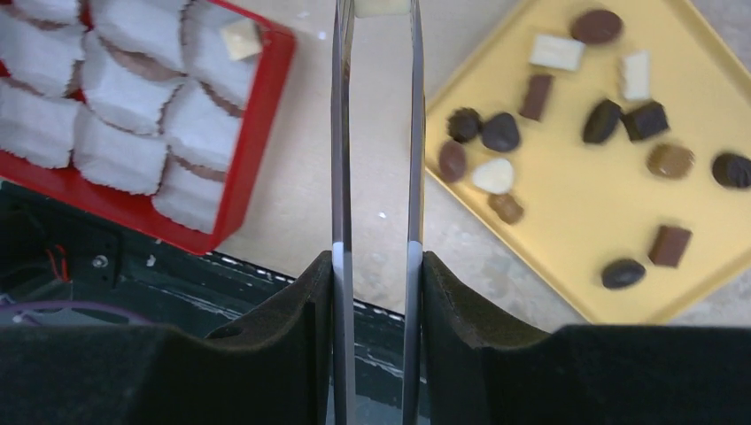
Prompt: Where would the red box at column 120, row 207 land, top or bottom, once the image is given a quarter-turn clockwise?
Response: top

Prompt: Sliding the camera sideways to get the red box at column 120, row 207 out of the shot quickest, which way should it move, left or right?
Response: right

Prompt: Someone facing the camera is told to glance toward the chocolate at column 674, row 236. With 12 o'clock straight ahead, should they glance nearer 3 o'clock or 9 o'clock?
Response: 9 o'clock

